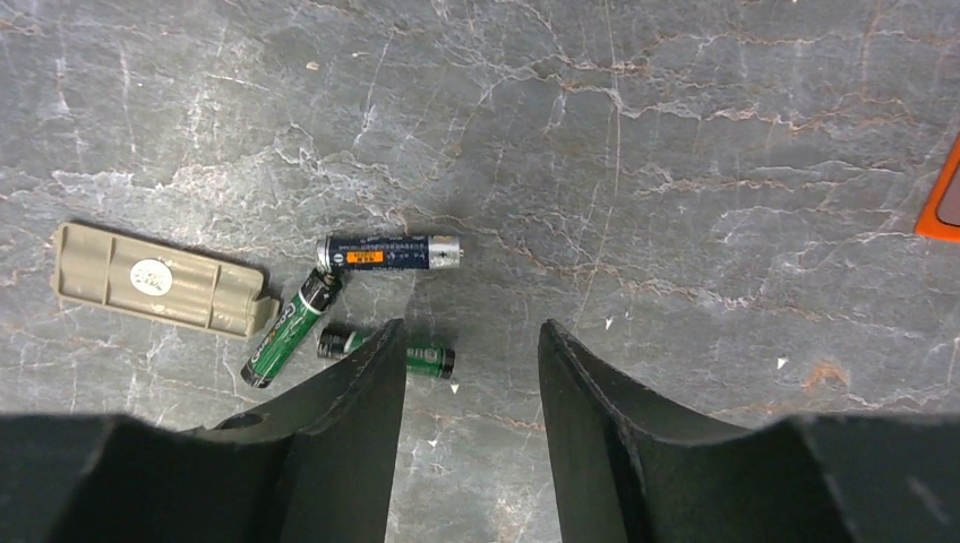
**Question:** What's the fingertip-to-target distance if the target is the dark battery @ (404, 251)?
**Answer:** 3.1 centimetres

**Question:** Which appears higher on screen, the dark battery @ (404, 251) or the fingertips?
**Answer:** the dark battery @ (404, 251)

